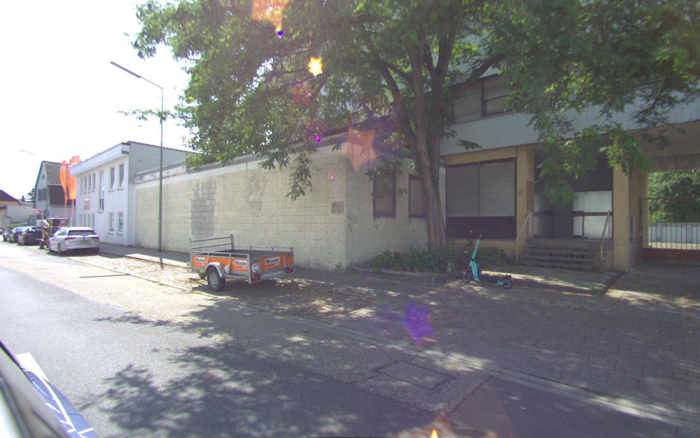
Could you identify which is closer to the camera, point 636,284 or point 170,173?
point 636,284

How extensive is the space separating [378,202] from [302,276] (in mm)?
3338

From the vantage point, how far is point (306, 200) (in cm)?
1156

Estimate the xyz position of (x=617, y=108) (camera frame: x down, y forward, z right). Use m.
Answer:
(-1.34, 4.57, 3.43)

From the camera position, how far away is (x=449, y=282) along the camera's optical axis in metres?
8.84

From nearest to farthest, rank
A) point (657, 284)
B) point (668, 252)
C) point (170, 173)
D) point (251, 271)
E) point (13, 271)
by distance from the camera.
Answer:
point (251, 271)
point (657, 284)
point (13, 271)
point (668, 252)
point (170, 173)

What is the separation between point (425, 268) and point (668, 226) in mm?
11186

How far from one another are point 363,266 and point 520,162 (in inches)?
276

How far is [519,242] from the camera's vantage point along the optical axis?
42.2 ft

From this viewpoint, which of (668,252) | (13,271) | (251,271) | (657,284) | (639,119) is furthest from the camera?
(668,252)

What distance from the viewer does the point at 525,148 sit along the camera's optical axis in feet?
42.0

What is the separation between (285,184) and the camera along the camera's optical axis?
40.5ft

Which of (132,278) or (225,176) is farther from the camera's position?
(225,176)

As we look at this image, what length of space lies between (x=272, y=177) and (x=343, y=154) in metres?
3.40

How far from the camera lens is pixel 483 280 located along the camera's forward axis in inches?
333

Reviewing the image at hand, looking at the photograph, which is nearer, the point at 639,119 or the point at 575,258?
the point at 639,119

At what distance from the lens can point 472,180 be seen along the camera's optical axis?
14.1 meters

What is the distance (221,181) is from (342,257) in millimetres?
7449

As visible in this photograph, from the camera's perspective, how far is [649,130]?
10.7m

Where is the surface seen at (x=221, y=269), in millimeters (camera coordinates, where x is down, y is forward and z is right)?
(1207, 8816, -2995)

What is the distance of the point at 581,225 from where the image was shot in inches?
618

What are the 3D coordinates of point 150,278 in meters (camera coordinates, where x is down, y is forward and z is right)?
(1.83, 11.27, -6.01)

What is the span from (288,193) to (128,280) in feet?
17.6
